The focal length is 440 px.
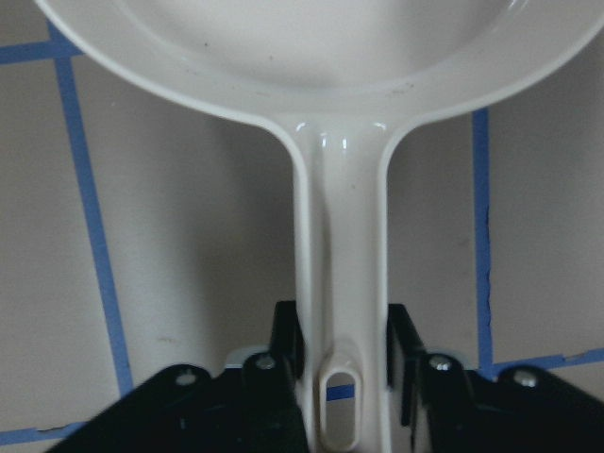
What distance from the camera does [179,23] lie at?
0.192 m

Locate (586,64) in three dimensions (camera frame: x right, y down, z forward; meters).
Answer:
(0.168, -0.098, 0.267)

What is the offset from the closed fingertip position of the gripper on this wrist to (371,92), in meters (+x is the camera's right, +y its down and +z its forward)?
(0.016, -0.098, 0.039)

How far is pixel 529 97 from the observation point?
270 mm

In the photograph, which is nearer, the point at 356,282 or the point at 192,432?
the point at 192,432

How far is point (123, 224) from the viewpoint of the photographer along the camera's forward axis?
0.274m

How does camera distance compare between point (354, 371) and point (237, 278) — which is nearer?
point (354, 371)

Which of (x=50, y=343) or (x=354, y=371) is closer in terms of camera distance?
(x=354, y=371)

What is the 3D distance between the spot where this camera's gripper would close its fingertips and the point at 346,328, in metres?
0.003

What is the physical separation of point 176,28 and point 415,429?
181mm

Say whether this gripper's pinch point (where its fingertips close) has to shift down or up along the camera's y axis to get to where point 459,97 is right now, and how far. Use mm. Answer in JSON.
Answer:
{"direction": "up", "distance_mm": 84}

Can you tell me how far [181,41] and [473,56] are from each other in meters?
0.127

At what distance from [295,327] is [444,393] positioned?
5.8 centimetres

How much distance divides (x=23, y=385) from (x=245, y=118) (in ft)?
0.845

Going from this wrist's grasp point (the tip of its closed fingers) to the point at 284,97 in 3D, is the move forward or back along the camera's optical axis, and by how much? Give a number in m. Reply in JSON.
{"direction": "forward", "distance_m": 0.033}

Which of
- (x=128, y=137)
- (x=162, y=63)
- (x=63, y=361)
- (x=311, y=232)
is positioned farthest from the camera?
(x=63, y=361)

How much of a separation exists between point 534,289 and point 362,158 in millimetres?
202

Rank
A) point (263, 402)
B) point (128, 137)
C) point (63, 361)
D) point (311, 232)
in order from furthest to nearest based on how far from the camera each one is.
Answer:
point (63, 361) → point (128, 137) → point (311, 232) → point (263, 402)

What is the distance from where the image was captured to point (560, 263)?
29.1 cm

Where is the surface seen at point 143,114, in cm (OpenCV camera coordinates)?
(-9.9, -6.6, 26.4)

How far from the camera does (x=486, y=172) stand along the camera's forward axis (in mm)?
277

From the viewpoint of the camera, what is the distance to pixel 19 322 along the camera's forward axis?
0.282 m

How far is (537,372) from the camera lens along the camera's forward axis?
0.343 feet

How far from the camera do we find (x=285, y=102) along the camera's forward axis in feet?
0.606

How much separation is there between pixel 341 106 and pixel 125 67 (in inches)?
3.18

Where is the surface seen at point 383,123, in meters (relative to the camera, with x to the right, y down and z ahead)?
(0.026, -0.035, 0.153)

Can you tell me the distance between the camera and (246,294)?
0.285 meters
